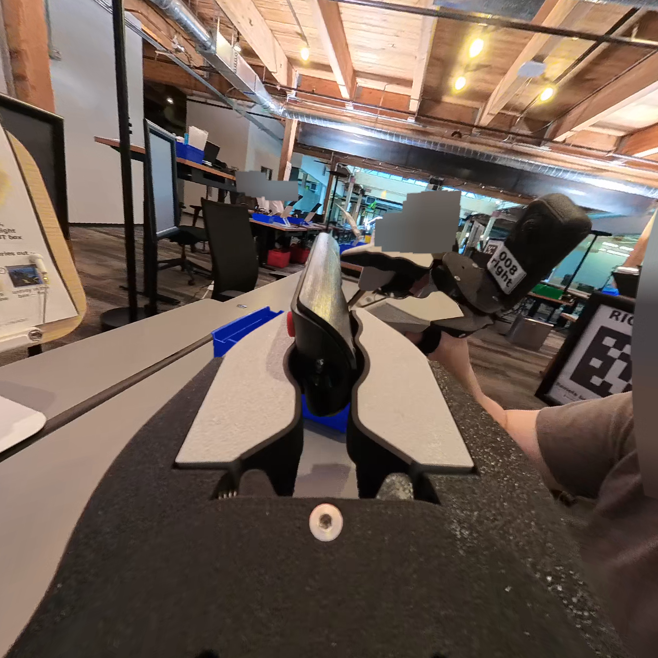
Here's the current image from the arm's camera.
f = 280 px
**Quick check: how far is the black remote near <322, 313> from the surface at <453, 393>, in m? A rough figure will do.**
0.05 meters

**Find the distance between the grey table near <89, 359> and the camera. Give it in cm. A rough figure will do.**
49 centimeters

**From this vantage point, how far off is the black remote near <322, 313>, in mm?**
89 millimeters

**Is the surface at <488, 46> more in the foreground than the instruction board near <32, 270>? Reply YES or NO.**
NO

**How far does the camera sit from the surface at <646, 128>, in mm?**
4266 millimeters

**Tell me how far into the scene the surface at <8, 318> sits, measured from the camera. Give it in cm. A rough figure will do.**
28 centimeters

